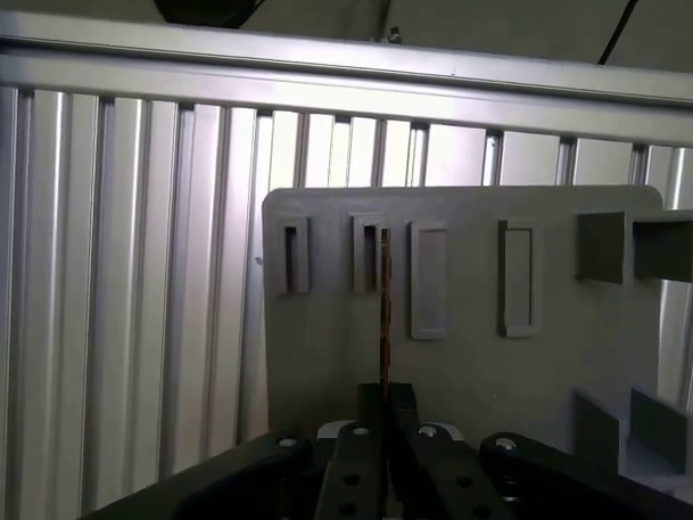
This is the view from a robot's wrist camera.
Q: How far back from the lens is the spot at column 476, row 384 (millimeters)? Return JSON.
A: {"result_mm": 233}
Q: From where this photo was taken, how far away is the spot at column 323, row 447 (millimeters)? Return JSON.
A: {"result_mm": 118}
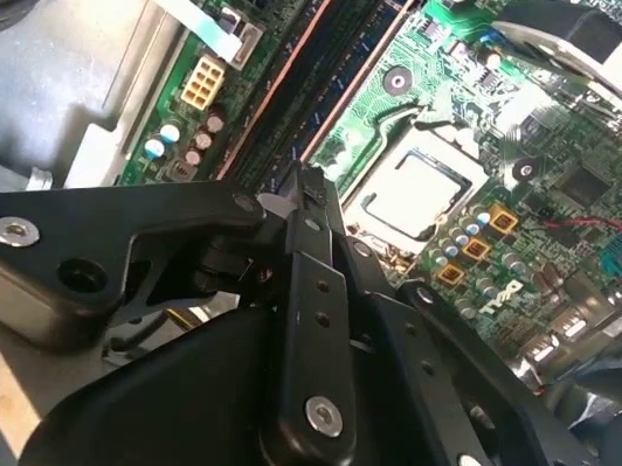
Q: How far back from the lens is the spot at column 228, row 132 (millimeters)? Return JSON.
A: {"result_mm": 187}
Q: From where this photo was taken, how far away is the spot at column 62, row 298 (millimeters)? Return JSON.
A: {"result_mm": 63}
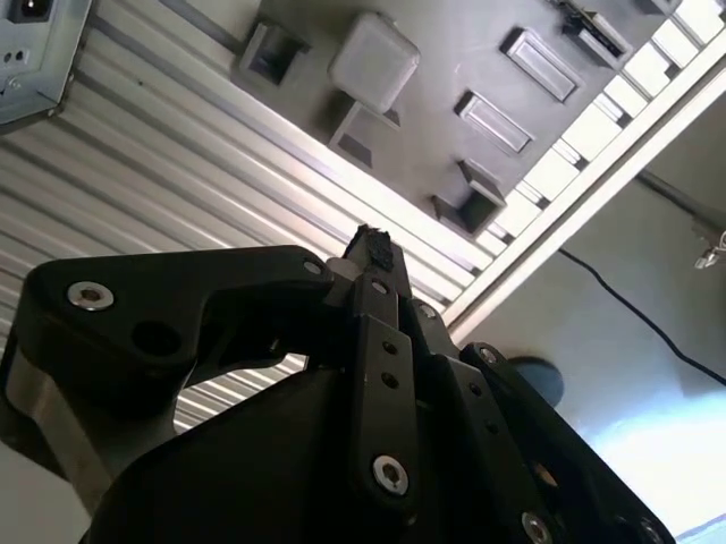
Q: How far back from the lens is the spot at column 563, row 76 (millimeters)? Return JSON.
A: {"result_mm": 293}
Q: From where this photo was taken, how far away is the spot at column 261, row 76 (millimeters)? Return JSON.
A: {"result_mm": 268}
